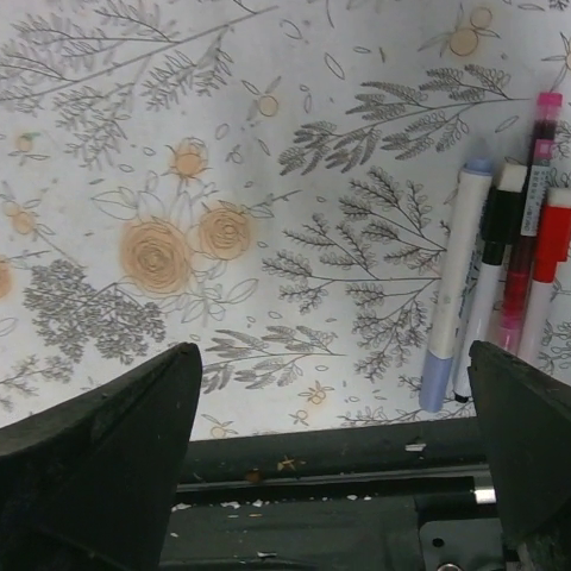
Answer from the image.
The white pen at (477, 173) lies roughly 11 cm from the fingertips.
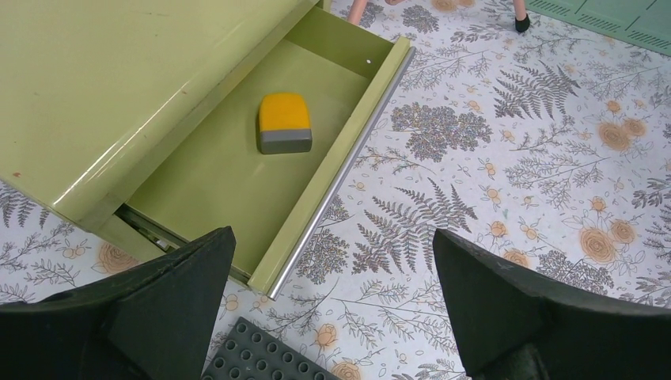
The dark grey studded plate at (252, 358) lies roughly 20 cm from the fingertips.
